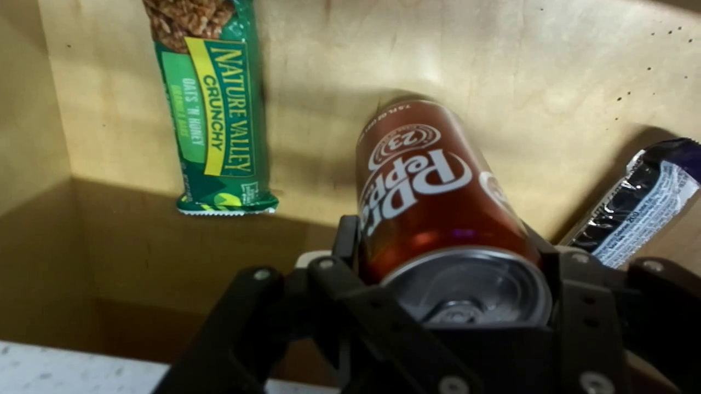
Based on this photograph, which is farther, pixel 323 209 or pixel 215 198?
pixel 323 209

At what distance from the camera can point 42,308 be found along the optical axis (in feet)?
0.738

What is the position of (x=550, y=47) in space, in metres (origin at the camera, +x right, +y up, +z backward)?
(0.090, 0.067, -0.184)

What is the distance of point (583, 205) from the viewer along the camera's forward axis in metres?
0.232

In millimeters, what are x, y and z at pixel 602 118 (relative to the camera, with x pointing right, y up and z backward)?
(125, 37, -202)

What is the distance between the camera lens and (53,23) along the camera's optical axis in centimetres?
18.3

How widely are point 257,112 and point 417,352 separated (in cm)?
14.3

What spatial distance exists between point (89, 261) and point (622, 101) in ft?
1.075

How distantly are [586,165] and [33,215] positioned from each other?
29.0cm

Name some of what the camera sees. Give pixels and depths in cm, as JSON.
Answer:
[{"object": "red Dr Pepper can", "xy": [422, 185], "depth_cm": 13.7}, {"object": "dark-wrapped bar", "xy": [647, 202], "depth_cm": 20.7}, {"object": "green Nature Valley bar", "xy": [219, 120], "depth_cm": 18.1}]

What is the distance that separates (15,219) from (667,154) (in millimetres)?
318

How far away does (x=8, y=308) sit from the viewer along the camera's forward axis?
19.7 centimetres

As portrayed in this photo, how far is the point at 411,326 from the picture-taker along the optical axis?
0.084m

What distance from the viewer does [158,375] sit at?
128mm

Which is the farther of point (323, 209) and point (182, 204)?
point (323, 209)

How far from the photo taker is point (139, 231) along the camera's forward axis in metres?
0.251

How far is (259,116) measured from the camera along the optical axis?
19.1 centimetres
